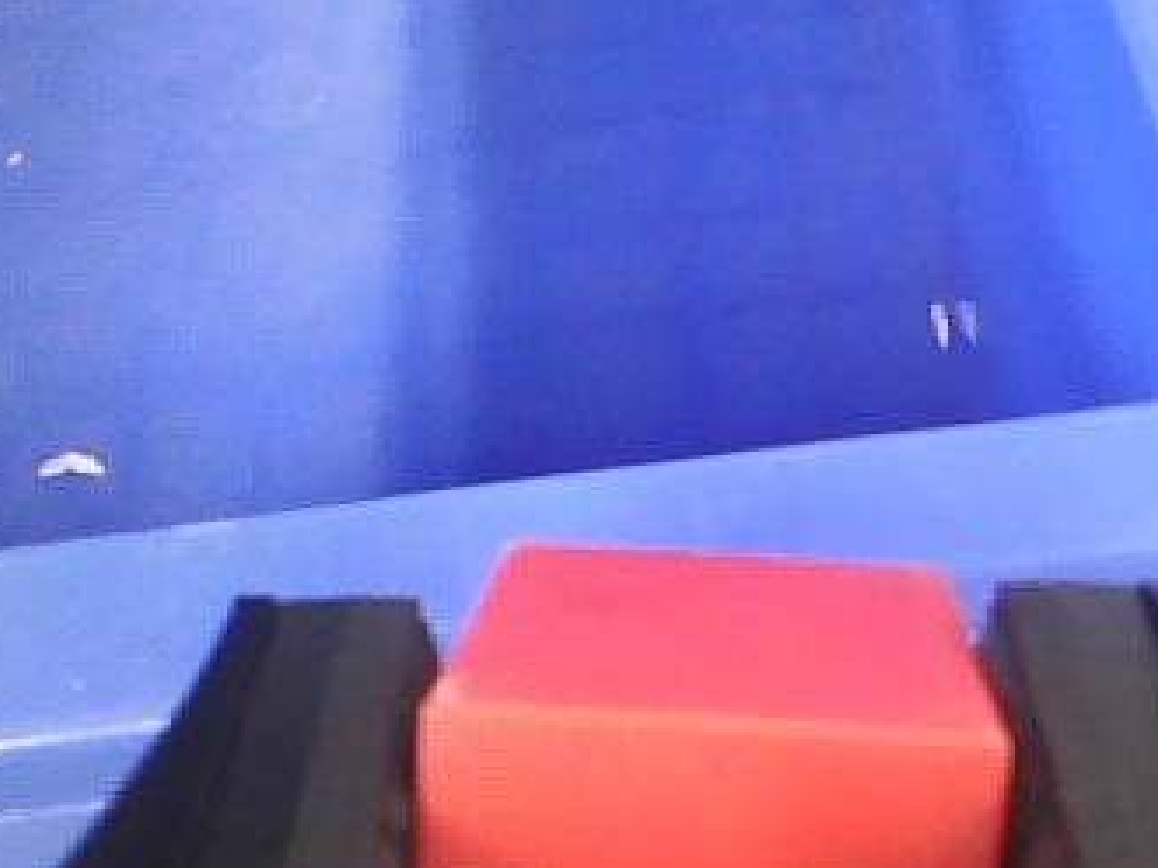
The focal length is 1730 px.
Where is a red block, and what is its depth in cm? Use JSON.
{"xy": [715, 778], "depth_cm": 9.6}
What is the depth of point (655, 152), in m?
0.422
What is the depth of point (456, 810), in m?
0.097
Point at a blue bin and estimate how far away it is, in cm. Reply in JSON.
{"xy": [341, 26], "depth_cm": 46.0}
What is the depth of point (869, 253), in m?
0.395
